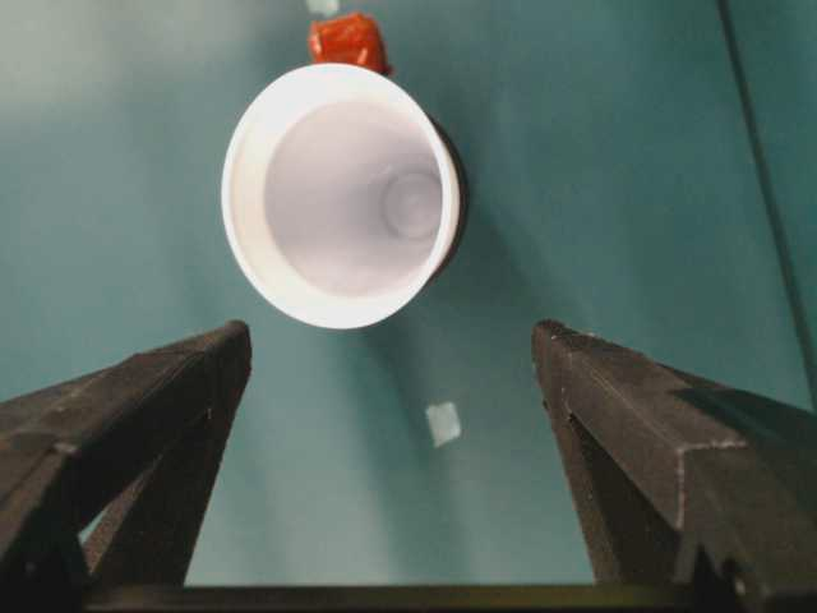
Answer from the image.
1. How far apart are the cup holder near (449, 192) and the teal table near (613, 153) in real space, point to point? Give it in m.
approx. 0.119m
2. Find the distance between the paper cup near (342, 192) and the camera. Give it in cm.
approx. 30.6cm
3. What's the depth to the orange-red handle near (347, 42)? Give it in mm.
approx. 262mm
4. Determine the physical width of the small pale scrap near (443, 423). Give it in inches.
approx. 0.6in
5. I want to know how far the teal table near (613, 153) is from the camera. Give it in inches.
approx. 13.0in
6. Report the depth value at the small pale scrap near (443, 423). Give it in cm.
approx. 34.3cm
